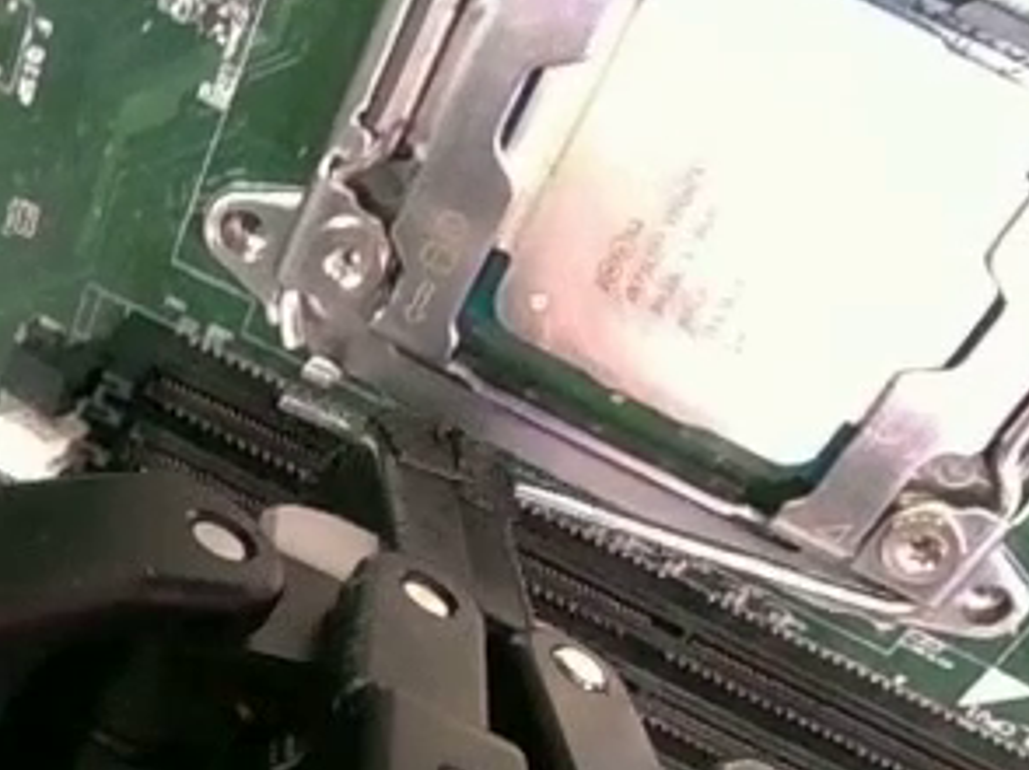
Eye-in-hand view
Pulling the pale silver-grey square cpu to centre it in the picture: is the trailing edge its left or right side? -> right
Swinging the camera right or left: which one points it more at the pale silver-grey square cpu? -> right
